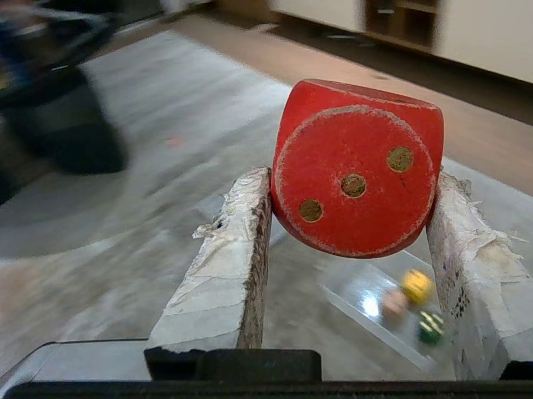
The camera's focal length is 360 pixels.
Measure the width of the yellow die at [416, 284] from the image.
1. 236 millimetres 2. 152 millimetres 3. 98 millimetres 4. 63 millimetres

4.

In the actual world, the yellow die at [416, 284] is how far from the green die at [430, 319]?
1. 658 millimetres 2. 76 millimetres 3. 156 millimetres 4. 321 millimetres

2.

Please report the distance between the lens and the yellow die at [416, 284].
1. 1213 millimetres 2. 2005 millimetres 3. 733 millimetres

3.

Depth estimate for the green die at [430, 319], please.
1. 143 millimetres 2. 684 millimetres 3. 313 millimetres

2.

